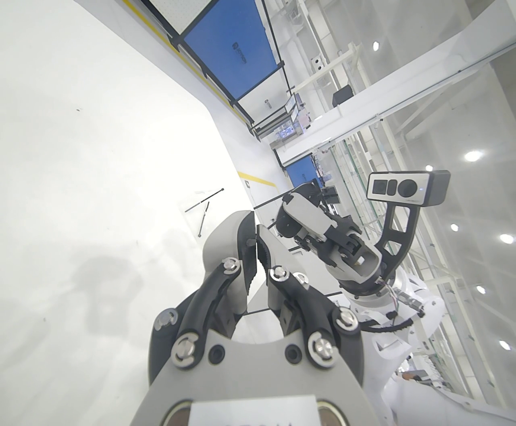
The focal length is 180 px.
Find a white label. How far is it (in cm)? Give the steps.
Pixel: (285, 410)
Endpoints: (190, 410), (317, 410)
Span in pixels = 317 − 190 = 127 px
True span ≈ 3.2 cm
Depth = focal length × true span / span in pixels = 180 × 3.2 / 127 = 4.5 cm
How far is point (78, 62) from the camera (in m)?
0.24
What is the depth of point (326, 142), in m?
2.85
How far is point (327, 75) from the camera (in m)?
3.39
